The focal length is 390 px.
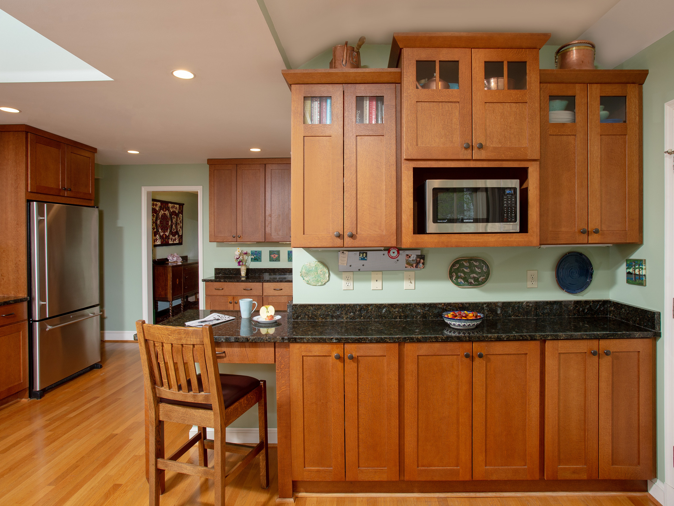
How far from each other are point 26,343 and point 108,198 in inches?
89.3

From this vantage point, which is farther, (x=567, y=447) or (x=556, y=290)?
(x=556, y=290)

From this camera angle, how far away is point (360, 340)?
1.95 metres

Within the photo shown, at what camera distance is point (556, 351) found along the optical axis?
6.35 feet

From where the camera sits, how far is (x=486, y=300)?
2360mm

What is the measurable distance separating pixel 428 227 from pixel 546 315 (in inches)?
40.0

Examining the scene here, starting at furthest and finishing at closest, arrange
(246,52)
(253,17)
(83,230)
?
(83,230), (246,52), (253,17)

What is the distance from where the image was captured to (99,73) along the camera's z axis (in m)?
2.44

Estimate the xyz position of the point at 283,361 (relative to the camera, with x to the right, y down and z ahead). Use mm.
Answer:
(-274, 560, 2016)

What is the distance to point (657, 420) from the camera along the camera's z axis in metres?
1.96

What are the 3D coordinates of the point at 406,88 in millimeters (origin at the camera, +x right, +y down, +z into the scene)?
(356, -838, 1964)

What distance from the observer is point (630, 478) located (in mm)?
1957

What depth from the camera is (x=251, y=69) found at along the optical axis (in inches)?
90.0

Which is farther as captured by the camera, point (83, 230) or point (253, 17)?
point (83, 230)

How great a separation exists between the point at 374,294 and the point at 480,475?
1102 millimetres

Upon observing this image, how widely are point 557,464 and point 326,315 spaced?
1459 millimetres

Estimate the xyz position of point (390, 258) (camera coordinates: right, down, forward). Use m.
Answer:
(0.33, 0.04, 2.34)

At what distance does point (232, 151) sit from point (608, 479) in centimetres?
429

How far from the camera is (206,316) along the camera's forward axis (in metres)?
2.58

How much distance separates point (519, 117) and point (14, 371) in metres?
4.29

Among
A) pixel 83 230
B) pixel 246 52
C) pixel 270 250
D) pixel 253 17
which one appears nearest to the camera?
pixel 253 17

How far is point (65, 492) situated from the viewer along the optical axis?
2158mm

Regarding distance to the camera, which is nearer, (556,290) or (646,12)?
(646,12)
